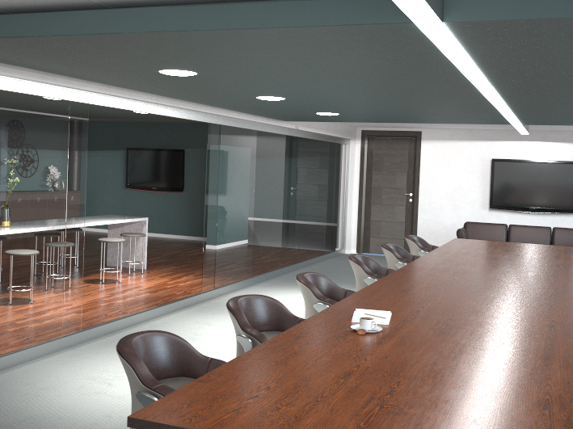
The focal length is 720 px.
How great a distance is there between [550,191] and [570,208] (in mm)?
391

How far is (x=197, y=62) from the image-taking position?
13.6ft

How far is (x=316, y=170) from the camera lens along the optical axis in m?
10.8

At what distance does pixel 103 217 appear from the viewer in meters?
9.26

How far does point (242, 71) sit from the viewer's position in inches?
175

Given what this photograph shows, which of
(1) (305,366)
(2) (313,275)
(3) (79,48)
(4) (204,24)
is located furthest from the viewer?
(2) (313,275)

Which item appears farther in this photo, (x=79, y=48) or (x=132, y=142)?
(x=132, y=142)

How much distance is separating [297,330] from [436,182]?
29.7ft

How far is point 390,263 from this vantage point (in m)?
6.64

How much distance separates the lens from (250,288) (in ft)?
27.8

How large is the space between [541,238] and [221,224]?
17.2ft

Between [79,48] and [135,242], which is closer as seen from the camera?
[79,48]

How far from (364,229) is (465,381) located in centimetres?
991

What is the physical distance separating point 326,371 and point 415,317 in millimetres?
1167

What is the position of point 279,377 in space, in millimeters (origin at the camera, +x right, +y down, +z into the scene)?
(-26, 570, 2530)

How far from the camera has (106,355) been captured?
17.5ft

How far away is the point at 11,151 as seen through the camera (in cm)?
480

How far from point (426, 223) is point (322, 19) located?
9.40 meters

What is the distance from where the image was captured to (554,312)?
157 inches

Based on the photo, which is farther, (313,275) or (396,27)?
(313,275)

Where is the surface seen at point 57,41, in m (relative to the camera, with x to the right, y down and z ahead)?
(-1.16, -0.87, 3.58)

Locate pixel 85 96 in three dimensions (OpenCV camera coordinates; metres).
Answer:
(-1.55, -0.91, 5.46)

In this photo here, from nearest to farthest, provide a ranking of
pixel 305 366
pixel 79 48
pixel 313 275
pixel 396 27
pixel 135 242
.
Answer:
1. pixel 305 366
2. pixel 396 27
3. pixel 79 48
4. pixel 313 275
5. pixel 135 242
